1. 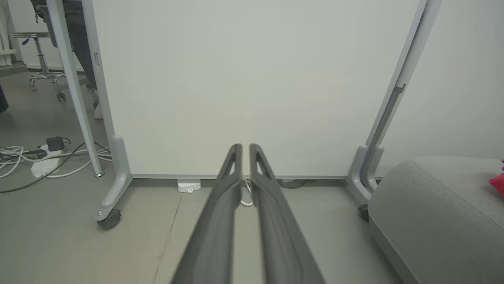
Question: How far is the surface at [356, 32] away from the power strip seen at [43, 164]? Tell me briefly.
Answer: My estimate is 134.5 cm.

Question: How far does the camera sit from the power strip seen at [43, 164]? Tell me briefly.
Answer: The depth is 80.2 cm.

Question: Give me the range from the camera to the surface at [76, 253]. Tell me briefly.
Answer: About 51.7 cm.

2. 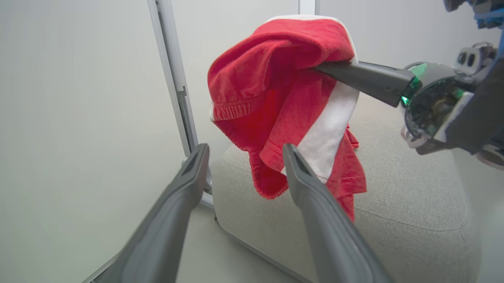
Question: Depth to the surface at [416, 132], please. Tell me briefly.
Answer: Close to 14.3 cm.

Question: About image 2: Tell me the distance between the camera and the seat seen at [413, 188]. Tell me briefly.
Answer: That's 32.8 cm.

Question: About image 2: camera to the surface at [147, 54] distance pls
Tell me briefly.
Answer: Approximately 55.3 cm.

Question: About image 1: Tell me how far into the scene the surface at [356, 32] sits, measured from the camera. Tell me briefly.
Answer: Its depth is about 59.6 cm.

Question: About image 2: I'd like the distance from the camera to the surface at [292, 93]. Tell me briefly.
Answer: I'd estimate 16.2 cm.

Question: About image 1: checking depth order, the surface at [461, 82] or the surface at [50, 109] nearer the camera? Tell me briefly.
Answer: The surface at [461, 82] is the nearer one.

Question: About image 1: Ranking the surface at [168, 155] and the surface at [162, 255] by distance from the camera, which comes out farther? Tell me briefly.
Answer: the surface at [168, 155]

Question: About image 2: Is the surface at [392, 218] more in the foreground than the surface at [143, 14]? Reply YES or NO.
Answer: YES.

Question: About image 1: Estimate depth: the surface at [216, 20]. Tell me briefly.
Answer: 54.0 cm.

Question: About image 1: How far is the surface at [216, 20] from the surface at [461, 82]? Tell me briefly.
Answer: Just about 94.0 cm.

